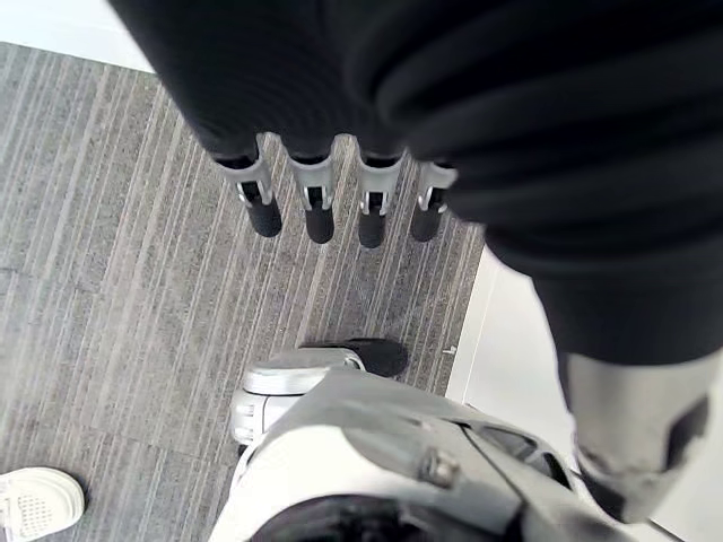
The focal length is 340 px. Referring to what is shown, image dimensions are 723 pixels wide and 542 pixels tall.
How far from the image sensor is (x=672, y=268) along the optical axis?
67 mm

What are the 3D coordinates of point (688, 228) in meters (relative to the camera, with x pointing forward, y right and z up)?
(0.065, 0.060, 0.010)

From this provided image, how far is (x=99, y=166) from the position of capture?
0.595 m

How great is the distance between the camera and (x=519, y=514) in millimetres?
97

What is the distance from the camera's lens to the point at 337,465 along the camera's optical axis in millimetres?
107

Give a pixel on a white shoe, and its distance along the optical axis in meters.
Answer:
(34, 501), 0.546 meters

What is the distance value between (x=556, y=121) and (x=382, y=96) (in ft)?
0.107

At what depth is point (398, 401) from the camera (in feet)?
0.465

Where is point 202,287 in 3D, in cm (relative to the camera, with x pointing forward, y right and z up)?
(59.5, -29.7, -1.2)

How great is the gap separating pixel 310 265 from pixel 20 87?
612 mm

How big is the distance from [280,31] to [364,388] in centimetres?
13.3

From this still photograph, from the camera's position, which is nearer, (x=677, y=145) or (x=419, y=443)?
(x=677, y=145)

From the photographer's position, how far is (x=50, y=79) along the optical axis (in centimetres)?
59.5

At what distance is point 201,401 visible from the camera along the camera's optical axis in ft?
1.956

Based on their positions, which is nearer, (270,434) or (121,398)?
(270,434)

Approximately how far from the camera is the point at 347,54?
0.201 feet

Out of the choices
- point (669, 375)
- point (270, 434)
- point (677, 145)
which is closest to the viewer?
point (677, 145)

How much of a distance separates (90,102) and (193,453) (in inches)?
25.29
